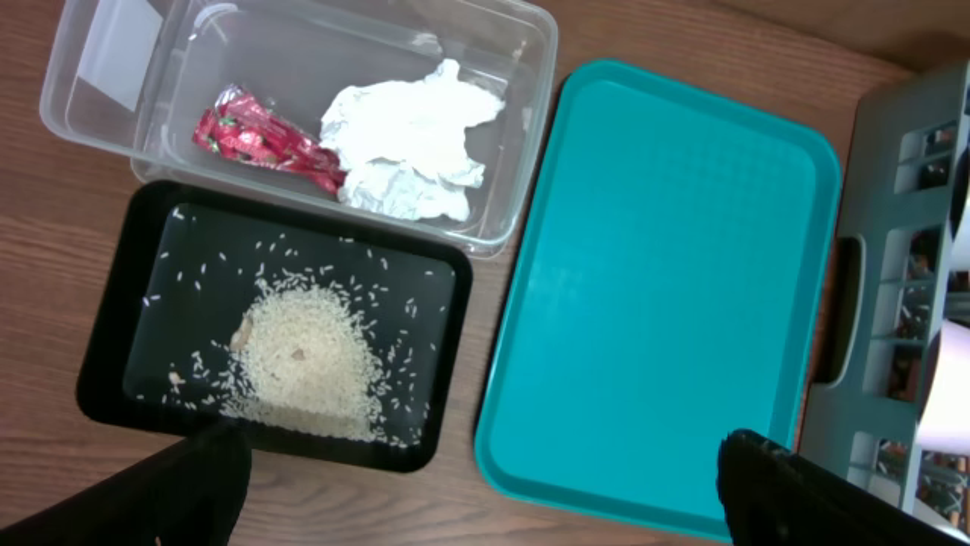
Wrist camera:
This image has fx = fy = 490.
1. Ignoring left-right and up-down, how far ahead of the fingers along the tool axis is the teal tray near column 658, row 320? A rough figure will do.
Still 335 millimeters.
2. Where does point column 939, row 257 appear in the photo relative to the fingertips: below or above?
Point column 939, row 257 appears above the fingertips in the photo.
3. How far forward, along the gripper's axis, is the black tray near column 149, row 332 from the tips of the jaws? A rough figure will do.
267 millimeters or so.
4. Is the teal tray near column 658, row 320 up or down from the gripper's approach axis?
In the gripper's frame, the vertical direction toward the teal tray near column 658, row 320 is down.
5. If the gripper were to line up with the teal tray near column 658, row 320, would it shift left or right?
I'd say right.
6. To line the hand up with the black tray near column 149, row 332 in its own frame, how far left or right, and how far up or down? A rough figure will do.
The sideways and vertical offset from the gripper's axis to the black tray near column 149, row 332 is 277 millimeters to the left and 147 millimeters down.
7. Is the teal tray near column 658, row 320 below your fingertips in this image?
No.
